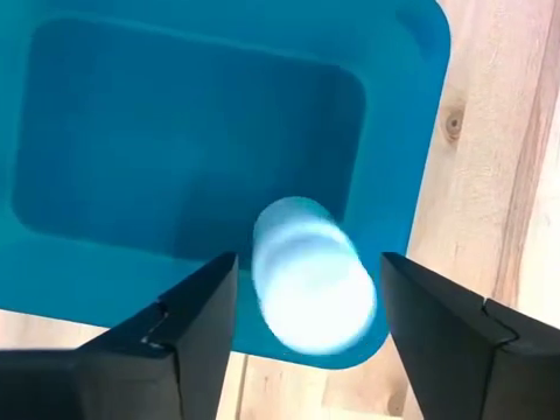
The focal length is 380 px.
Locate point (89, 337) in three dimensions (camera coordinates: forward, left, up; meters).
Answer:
(0.197, 0.099, -0.066)

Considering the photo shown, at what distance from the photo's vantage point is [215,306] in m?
0.079

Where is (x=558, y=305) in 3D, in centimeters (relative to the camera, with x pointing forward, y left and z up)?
(19.9, -14.7, -5.0)

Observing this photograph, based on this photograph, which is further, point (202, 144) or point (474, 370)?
point (202, 144)

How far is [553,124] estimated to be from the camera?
0.190 metres

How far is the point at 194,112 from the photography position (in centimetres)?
18.4

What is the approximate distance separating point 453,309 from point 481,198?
144 millimetres

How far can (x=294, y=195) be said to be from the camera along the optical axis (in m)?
0.188

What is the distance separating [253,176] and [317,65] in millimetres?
61

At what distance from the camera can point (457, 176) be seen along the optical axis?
192 mm

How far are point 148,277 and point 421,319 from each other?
0.136 m

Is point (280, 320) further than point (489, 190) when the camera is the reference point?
No

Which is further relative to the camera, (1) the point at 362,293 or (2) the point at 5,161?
(2) the point at 5,161

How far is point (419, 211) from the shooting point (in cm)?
19.4

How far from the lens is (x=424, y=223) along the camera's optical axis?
0.195 meters

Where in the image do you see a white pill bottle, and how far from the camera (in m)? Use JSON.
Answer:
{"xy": [310, 277], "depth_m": 0.101}

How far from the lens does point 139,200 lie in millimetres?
190

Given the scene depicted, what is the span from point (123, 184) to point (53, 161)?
0.117ft
